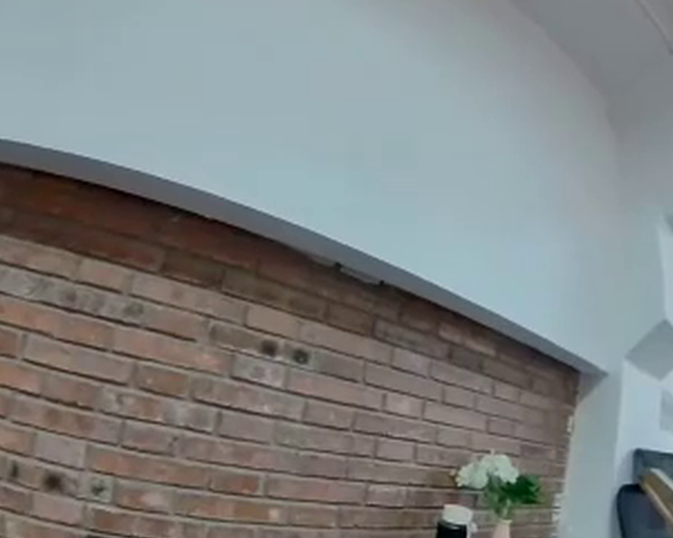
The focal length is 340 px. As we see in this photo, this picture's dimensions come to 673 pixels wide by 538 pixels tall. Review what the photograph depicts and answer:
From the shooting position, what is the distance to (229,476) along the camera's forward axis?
612 mm

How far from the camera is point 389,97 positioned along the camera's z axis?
90.7cm

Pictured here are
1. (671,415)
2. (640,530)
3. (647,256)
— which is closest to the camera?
(640,530)

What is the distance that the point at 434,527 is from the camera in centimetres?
68.6

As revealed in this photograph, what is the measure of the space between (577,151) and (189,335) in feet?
5.113

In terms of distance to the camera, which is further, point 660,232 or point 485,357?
point 660,232

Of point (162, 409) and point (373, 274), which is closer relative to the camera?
point (162, 409)

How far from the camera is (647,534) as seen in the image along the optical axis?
0.565 m

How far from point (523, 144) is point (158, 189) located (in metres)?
1.077

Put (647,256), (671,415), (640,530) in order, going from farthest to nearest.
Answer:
(671,415) → (647,256) → (640,530)

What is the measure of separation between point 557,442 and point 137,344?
1307 mm

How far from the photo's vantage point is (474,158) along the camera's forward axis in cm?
95.8

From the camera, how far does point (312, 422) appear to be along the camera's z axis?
2.317 ft

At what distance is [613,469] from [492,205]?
38.66 inches

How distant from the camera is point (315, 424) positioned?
2.312 feet

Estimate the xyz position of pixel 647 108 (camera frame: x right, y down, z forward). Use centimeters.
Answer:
(149.9, -99.4, 135.5)

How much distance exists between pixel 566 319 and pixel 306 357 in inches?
32.13

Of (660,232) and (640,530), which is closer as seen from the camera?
(640,530)

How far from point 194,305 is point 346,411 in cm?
40.5

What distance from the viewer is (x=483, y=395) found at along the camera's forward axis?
0.879 meters

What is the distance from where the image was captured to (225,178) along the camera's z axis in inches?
26.87

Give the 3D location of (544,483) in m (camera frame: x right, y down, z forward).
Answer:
(0.706, 0.710, 0.851)

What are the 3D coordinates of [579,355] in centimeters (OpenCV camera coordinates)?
(79.1, 24.0, 90.2)
